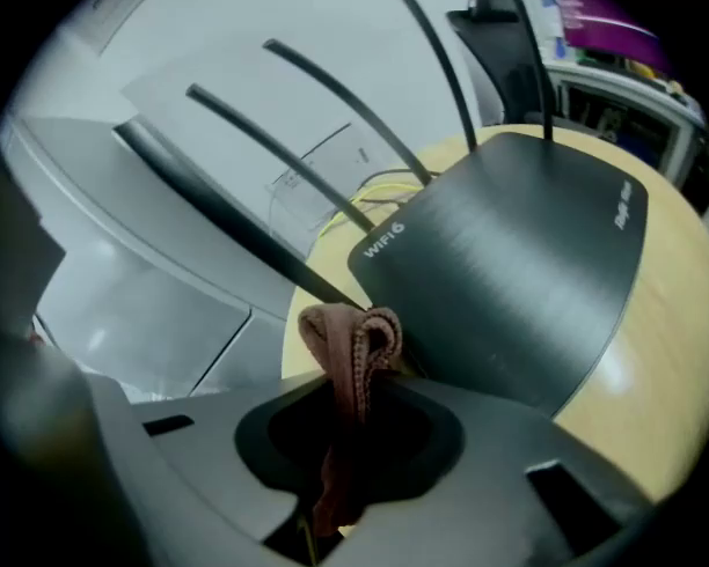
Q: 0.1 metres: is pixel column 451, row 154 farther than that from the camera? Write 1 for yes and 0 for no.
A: 1
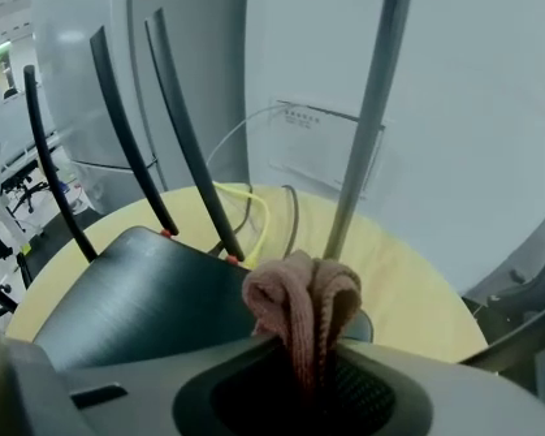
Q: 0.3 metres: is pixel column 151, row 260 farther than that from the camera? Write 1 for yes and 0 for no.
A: 0
